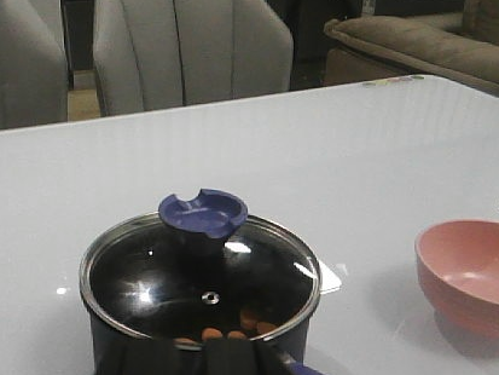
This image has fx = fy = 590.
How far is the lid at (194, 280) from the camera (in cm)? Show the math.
True size ≈ 16.7 cm
Endpoints: (80, 280), (320, 280)
Apparent size = 320 - 80 = 240 px
Depth = focal length · true size / apparent size = 590 · 16.7 / 240 = 41.1 cm
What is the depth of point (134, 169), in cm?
76.6
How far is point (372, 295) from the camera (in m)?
0.540
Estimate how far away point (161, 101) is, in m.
1.377
